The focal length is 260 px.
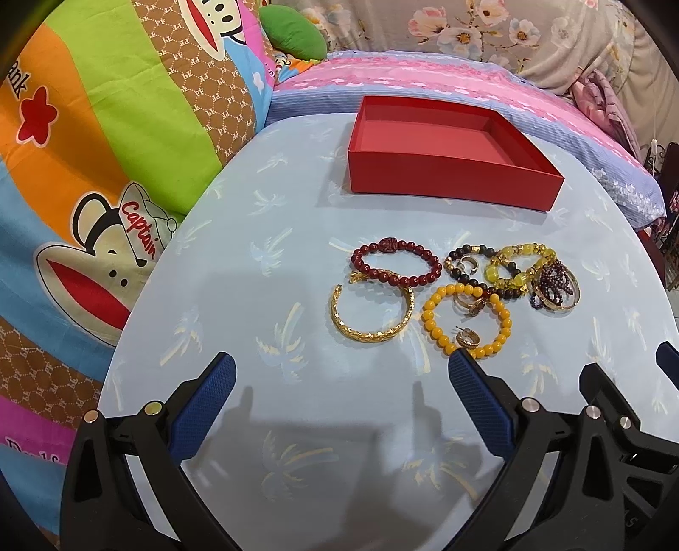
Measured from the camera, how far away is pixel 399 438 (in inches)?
5.04

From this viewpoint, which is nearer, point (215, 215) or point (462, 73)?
point (215, 215)

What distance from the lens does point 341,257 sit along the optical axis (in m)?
0.21

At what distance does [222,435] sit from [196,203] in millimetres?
272

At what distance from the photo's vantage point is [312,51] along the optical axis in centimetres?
70.4

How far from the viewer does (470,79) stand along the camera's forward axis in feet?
1.95

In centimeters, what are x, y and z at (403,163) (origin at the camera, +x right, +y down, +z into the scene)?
(6.1, -10.6, 22.6)

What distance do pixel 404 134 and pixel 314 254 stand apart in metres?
0.27

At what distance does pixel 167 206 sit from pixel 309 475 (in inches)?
13.42

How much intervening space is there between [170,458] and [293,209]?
9.63 inches

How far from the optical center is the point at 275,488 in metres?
0.11

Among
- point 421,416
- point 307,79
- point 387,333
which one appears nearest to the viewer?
point 421,416

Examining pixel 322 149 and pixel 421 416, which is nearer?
pixel 421 416

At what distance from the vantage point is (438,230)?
225mm

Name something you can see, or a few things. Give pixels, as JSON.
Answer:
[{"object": "orange-yellow beaded bracelet", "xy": [467, 320]}, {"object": "open gold braided bangle", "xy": [370, 316]}, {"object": "dark red beaded bracelet", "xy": [394, 264]}]

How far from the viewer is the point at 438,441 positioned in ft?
0.41

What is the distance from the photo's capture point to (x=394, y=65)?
675 mm

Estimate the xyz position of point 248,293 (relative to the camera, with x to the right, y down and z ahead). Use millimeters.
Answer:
(-73, 15, 199)
